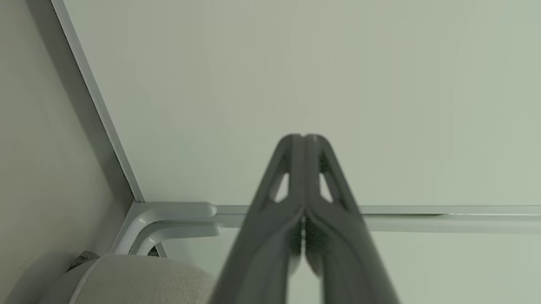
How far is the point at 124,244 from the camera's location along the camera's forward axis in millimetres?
973

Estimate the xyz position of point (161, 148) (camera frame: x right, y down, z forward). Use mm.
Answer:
(-215, -9, 848)

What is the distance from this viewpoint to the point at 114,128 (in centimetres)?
83.3

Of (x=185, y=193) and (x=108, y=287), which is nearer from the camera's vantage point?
(x=108, y=287)

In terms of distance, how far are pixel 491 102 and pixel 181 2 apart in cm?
54.4

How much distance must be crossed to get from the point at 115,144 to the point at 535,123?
784mm

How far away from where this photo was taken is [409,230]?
0.87 m

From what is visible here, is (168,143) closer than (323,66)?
No

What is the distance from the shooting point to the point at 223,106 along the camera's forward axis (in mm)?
781

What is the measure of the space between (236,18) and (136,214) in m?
0.50

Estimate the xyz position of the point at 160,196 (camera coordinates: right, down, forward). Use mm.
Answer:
(-236, 95, 921)

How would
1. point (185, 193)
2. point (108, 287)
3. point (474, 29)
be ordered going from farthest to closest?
point (185, 193), point (108, 287), point (474, 29)

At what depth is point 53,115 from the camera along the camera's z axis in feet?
2.70

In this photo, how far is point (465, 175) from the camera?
0.80m

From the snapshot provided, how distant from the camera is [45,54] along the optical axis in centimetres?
81.9

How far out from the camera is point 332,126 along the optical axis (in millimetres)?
767

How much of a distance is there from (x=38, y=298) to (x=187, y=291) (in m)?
0.26

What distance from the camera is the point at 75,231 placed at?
86.4 centimetres

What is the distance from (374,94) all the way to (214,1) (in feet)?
1.01

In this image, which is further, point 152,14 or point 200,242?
point 200,242

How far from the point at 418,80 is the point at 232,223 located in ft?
1.62

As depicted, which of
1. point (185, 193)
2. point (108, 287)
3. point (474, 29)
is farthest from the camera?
point (185, 193)

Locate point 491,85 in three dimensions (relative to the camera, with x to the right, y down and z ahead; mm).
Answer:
(368, -112, 684)
